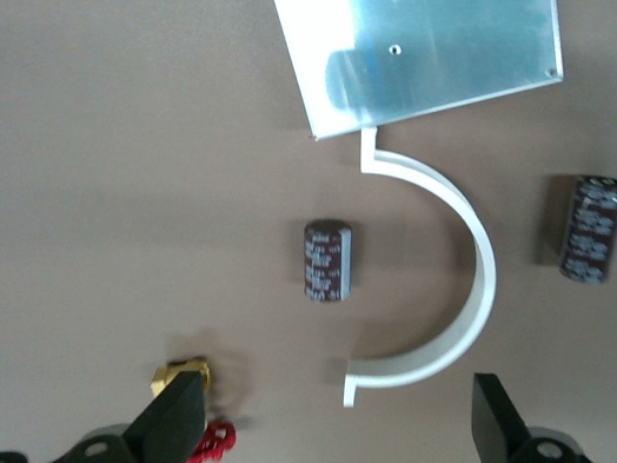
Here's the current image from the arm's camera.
Prompt: Should a stitched panorama frame go on the right or left edge to reveal more space on the dark electrolytic capacitor at column 599, row 199's side of the gripper?
Response: right

Prompt: To retreat from the dark electrolytic capacitor at column 599, row 199, should a gripper at the image's centre head right or left in the picture?
Response: left

Prompt: Could the gripper sweep through the whole left half of the photo and hit the part of the silver metal plate at column 403, row 26?
Response: no

